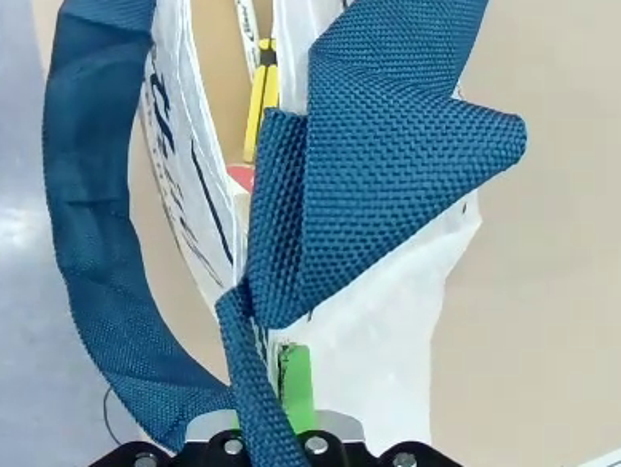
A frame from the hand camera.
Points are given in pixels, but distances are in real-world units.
[INFO] est. distance point <562, 442> to point <233, 464>: 438 mm
[INFO] camera depth of point <296, 287>: 122 mm
[INFO] point <233, 464> z-depth: 101 mm
[INFO] depth of point <581, 231>: 415 mm
[INFO] point <243, 114> depth (from camera): 378 mm
